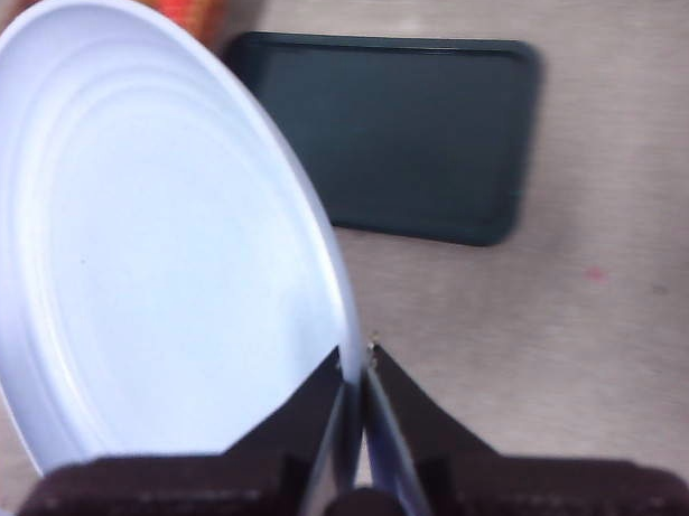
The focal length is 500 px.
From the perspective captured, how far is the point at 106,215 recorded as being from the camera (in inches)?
7.47

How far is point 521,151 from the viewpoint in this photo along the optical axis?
1.161 ft

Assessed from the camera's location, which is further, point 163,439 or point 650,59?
point 650,59

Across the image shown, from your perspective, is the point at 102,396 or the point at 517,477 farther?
the point at 102,396

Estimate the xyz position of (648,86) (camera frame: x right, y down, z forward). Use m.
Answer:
(0.212, -0.120, 0.349)

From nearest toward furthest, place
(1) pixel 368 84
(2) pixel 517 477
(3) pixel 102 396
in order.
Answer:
1. (2) pixel 517 477
2. (3) pixel 102 396
3. (1) pixel 368 84

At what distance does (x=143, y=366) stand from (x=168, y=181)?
75 millimetres

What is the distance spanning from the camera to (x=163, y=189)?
0.563 feet

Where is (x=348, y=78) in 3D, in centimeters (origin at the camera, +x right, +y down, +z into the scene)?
(0.4, -14.7, 41.4)

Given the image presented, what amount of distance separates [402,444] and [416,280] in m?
0.27

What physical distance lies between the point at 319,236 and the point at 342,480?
0.176ft

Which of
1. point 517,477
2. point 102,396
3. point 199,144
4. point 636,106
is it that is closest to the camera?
point 517,477

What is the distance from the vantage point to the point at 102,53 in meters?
0.16

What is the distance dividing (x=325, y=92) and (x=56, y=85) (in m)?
0.27

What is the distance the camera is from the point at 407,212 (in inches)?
14.36

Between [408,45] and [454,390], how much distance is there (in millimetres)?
271

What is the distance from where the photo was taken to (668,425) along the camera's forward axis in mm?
285

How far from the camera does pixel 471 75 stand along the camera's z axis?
38.6 cm

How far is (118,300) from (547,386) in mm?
247

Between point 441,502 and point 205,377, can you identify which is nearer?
point 441,502

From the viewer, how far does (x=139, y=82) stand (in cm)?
16.1

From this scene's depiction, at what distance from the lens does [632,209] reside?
1.071 ft

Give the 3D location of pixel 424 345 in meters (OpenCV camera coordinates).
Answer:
(0.053, 0.058, 0.335)
